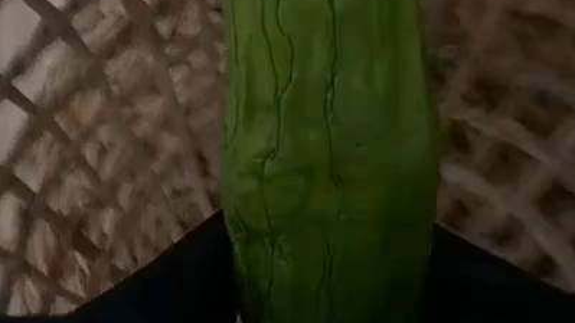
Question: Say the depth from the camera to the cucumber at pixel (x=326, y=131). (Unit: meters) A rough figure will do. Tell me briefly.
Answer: Close to 0.07 m.

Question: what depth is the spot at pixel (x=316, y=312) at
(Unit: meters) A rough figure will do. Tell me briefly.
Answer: 0.08 m.

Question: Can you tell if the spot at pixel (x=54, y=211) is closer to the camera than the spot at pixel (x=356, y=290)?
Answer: No.

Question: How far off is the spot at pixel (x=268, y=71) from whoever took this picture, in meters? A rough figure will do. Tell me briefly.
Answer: The spot at pixel (x=268, y=71) sits about 0.07 m away.

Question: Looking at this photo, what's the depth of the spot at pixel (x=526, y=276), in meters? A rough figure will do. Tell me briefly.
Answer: Its depth is about 0.07 m.

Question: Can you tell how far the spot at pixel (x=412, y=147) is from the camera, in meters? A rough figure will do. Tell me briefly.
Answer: 0.08 m from the camera.

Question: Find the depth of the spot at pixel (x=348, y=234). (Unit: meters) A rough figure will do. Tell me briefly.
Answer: I'd estimate 0.08 m.

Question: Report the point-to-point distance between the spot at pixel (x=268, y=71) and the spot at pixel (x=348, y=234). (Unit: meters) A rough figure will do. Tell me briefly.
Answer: Somewhere around 0.03 m.

